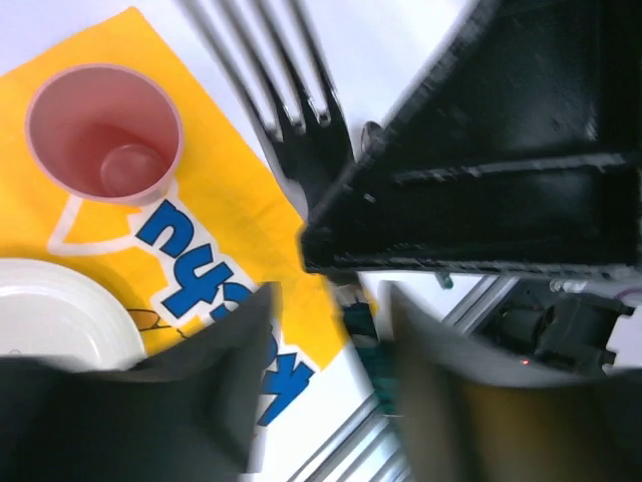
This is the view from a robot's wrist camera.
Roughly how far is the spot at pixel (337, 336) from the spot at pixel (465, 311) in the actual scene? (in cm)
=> 16.7
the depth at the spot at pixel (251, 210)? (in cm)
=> 39.0
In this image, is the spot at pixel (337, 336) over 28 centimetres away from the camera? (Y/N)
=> Y
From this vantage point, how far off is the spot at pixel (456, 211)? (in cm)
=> 9.2
